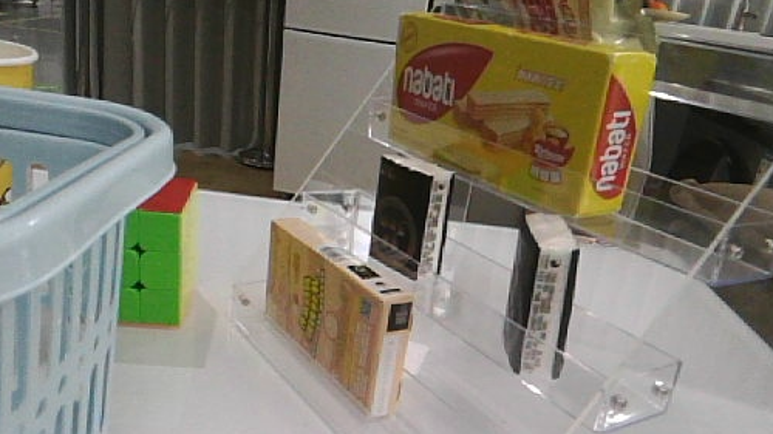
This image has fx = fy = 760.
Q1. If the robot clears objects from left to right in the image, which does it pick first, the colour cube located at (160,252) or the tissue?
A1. The colour cube

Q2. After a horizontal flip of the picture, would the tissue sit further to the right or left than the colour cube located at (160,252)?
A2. Left

